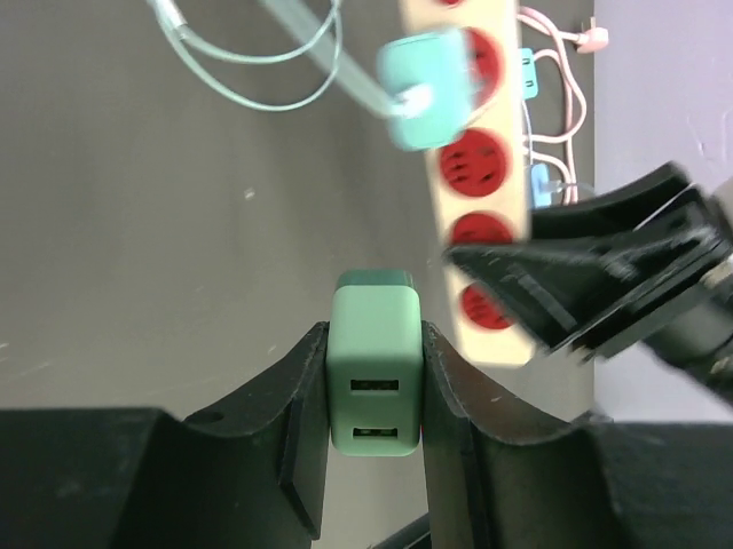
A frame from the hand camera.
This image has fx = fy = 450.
For someone standing in front of the camera and facing it, is the beige socket strip at (507,348) to their left or right?
Answer: Left
Want the beige socket strip at (507,348) farther from the image centre? Push it from which side, right or left?
Answer: Left
Moving at the same steady speed straight from the camera, which could the gripper reach last, the beige socket strip at (507,348) or the white plug at (416,100)?
Answer: The beige socket strip
